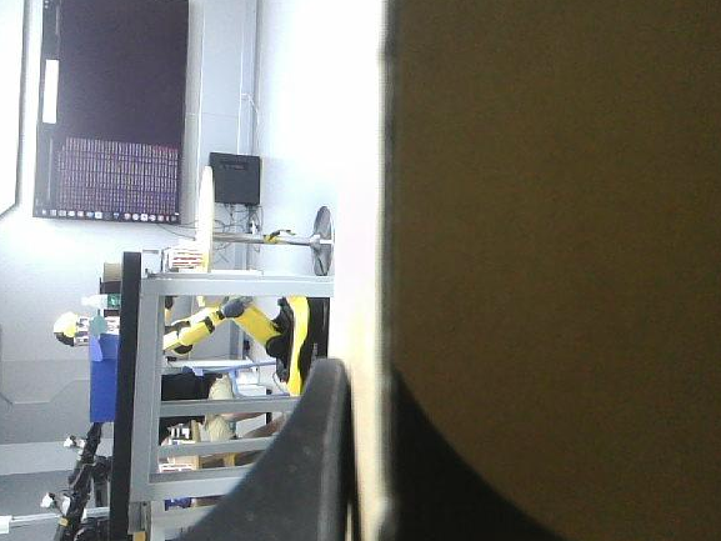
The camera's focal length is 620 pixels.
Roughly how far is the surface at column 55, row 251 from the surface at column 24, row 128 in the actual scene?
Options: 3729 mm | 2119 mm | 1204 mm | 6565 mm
1204 mm
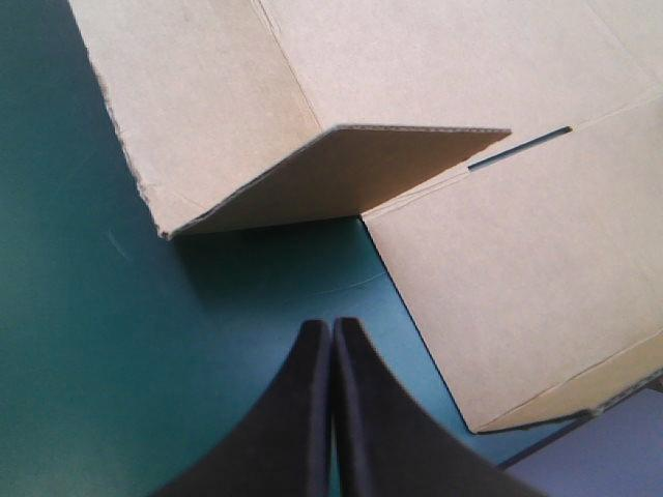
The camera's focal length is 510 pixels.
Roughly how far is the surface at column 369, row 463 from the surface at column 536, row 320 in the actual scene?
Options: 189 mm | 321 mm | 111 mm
189 mm
